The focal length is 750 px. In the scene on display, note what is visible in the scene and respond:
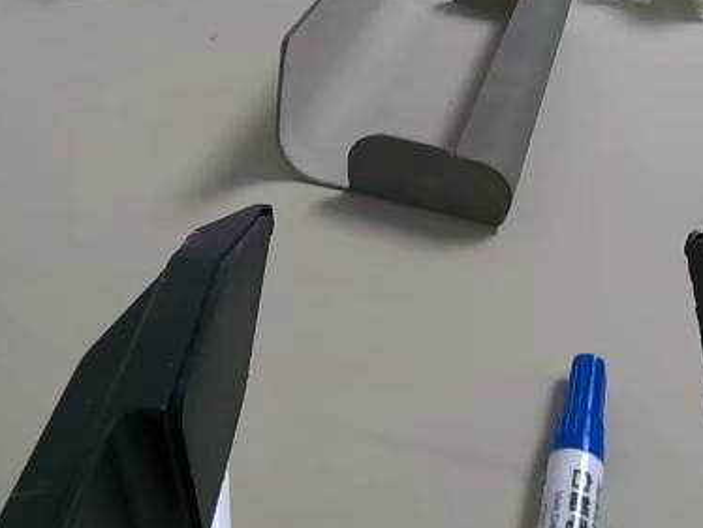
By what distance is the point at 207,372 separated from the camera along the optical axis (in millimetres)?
94

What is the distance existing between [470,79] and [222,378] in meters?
0.25

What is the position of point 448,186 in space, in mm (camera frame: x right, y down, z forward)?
(34, -27, 257)

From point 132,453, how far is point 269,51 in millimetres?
279

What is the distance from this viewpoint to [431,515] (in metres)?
0.19

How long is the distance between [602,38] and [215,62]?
186mm

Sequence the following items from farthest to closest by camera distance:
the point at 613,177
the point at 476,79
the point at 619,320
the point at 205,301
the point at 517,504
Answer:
1. the point at 476,79
2. the point at 613,177
3. the point at 619,320
4. the point at 517,504
5. the point at 205,301

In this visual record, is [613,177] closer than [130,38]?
Yes

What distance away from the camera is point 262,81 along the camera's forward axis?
32.1cm

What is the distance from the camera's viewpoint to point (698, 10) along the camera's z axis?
1.216 ft

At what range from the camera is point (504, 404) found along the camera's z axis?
21.5cm

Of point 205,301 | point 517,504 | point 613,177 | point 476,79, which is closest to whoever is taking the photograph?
point 205,301

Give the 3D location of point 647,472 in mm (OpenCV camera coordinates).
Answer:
(81, 57, 200)

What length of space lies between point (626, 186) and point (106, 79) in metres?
0.22

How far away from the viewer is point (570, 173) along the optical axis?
0.28 m

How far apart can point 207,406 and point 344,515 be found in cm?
11.1

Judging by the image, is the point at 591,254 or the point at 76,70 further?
the point at 76,70

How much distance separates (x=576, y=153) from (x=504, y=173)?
59 mm

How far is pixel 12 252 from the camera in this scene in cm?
25.4

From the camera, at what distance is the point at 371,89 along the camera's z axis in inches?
12.39

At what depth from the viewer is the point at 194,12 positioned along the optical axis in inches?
14.15

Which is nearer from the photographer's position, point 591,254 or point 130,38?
point 591,254

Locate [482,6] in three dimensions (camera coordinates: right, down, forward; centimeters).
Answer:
(6.6, -12.9, 36.0)
